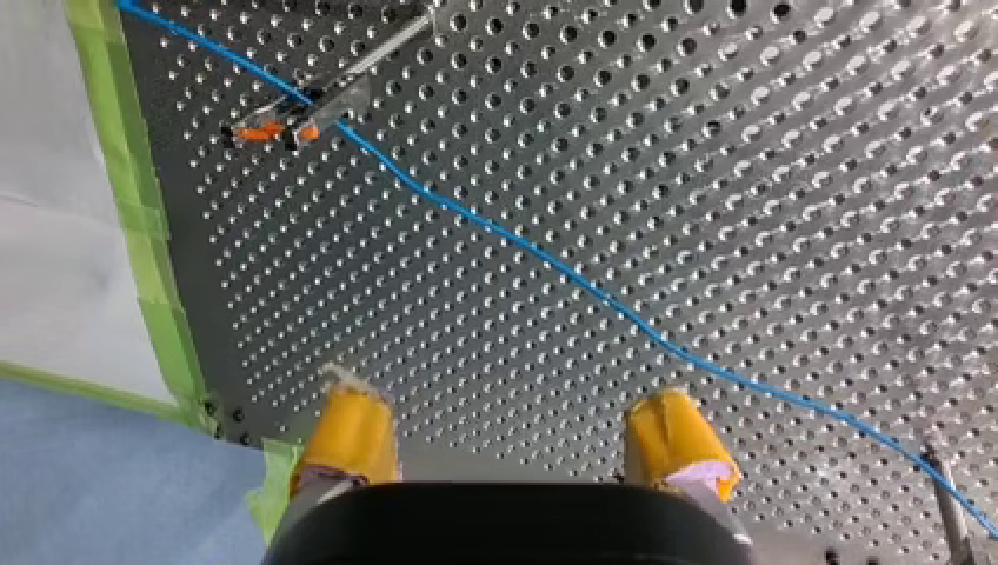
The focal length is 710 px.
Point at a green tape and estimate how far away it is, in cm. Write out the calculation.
Pixel: (269, 500)
Edge pixels: (259, 525), (284, 444)
Size in the image = √((284 - 259)² + (525 - 444)²) = 85 px
Physical size ≈ 7.2 cm
Distance from the camera = focal length × physical size / size in the image = 710 × 7.2 / 85 = 60.1 cm
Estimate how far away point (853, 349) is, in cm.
42.7
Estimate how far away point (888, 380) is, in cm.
43.2
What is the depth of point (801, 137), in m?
0.37
